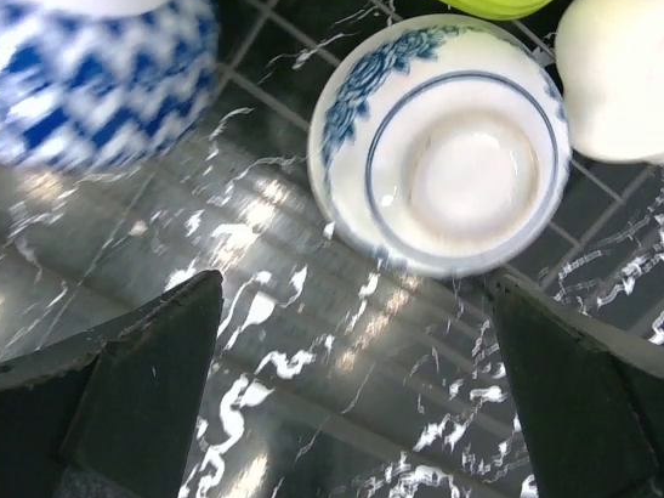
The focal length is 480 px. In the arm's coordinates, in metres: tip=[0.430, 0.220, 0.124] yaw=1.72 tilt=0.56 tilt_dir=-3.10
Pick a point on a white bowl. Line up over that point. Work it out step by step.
White bowl: pixel (440, 142)
Where the gripper would land: (346, 232)
Error right in the image ≈ 0.033 m
Error up in the image ≈ 0.039 m
Image right, in the arm's axes = (cos(yaw), sin(yaw)) = (cos(1.72), sin(1.72)) = (-0.149, 0.989)
Image up, in the arm's axes = (-sin(yaw), cos(yaw)) = (-0.989, -0.149)
Move = error right · image right + error up · image up = 0.033 · (-0.149, 0.989) + 0.039 · (-0.989, -0.149) = (-0.043, 0.027) m
Target = tip + move = (0.430, 0.220) + (-0.043, 0.027) = (0.387, 0.247) m
Distance to move = √((-0.043)² + 0.027²) = 0.051 m
Already lined up (within 0.02 m)? 0.051 ≥ 0.02, so no
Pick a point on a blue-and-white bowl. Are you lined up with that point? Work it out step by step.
Blue-and-white bowl: pixel (91, 24)
Where the gripper would land: (346, 232)
Error right in the image ≈ -0.068 m
Error up in the image ≈ 0.077 m
Image right, in the arm's axes = (cos(yaw), sin(yaw)) = (cos(1.72), sin(1.72)) = (-0.149, 0.989)
Image up, in the arm's axes = (-sin(yaw), cos(yaw)) = (-0.989, -0.149)
Move = error right · image right + error up · image up = -0.068 · (-0.149, 0.989) + 0.077 · (-0.989, -0.149) = (-0.066, -0.079) m
Target = tip + move = (0.430, 0.220) + (-0.066, -0.079) = (0.364, 0.141) m
Distance to move = √((-0.066)² + (-0.079)²) = 0.103 m
Lined up (within 0.02 m)? 0.103 ≥ 0.02, so no
